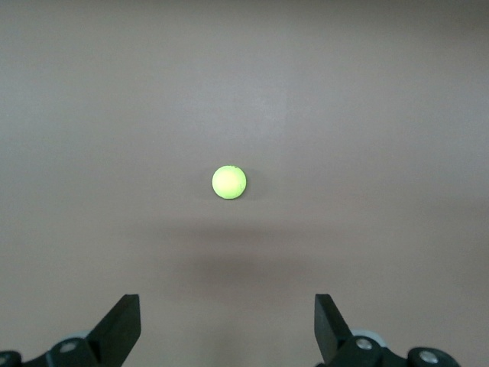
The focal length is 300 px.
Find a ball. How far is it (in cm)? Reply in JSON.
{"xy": [228, 183], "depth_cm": 54.9}
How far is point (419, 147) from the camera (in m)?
0.577
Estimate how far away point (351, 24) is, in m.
0.549
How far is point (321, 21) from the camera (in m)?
0.548
